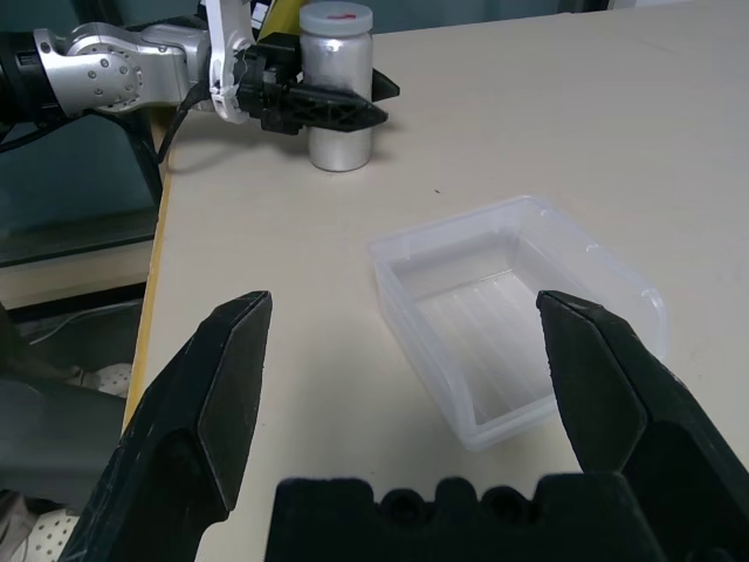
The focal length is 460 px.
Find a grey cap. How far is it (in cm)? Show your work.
Pixel: (323, 18)
Opposite edges: (300, 19), (372, 19)
Size in pixels = 372 − 300 = 72 px
True size ≈ 5.1 cm
Depth = focal length × true size ÷ size in pixels = 460 × 5.1 ÷ 72 = 32.6 cm
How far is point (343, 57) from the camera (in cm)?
33.1
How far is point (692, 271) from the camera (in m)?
0.26
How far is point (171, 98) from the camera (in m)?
0.36
